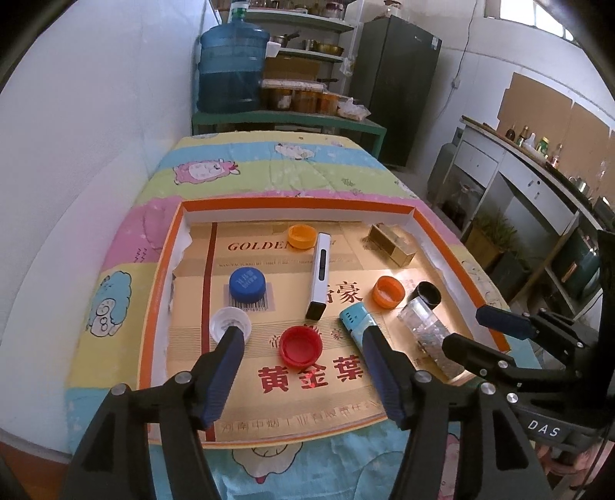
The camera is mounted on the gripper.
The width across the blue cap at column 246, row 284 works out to 3cm.
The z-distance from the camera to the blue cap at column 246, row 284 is 18cm.
